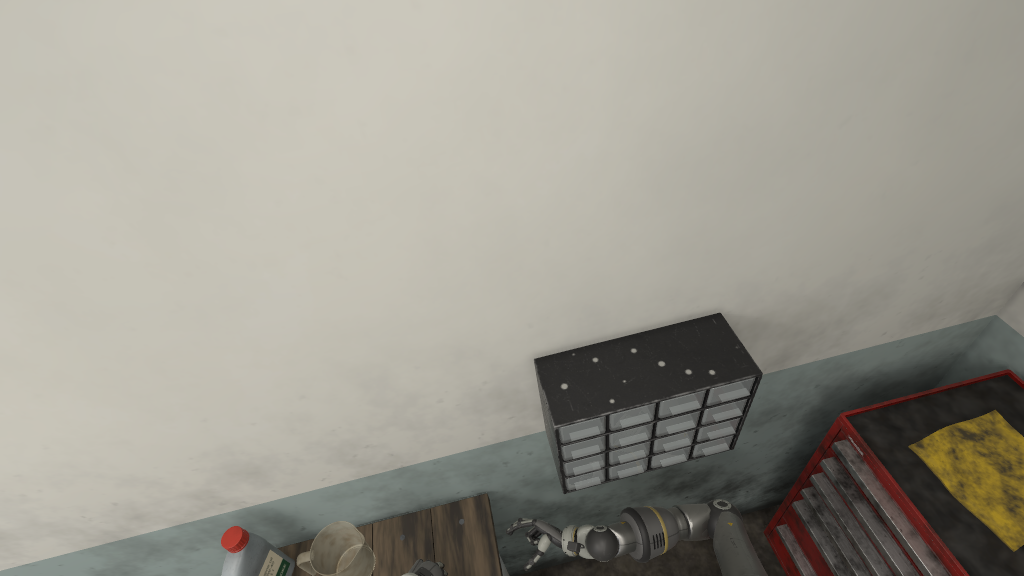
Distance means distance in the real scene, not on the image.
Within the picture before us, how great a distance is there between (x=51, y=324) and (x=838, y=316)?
1474 millimetres

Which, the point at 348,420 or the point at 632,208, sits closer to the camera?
the point at 632,208

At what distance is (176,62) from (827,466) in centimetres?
155.9

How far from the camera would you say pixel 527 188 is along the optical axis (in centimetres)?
73.0

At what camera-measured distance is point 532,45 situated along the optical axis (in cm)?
59.3

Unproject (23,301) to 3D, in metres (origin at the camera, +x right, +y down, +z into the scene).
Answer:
(-0.675, 0.019, 0.690)

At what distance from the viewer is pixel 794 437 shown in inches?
61.79

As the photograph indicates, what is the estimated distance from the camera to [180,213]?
648 millimetres

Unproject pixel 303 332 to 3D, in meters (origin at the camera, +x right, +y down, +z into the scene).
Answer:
(-0.350, 0.075, 0.836)

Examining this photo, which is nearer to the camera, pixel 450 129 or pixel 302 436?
pixel 450 129

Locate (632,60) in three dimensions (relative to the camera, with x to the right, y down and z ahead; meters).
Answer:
(0.152, -0.288, 0.631)

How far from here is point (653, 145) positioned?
72.4 centimetres

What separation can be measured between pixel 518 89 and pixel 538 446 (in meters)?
0.92

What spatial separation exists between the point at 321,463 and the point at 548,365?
1.871 ft

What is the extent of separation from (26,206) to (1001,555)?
1.74 meters

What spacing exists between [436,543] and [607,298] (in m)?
0.83

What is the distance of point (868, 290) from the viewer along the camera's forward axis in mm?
1091

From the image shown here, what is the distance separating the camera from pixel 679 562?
1.91 meters

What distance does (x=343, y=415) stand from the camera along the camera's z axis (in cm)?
101.6

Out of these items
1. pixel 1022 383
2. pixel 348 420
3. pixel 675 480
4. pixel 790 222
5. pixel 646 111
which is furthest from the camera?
pixel 675 480

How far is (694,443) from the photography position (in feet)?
3.51

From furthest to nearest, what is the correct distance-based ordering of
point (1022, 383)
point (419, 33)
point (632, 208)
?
point (1022, 383), point (632, 208), point (419, 33)

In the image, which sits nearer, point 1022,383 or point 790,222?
point 790,222
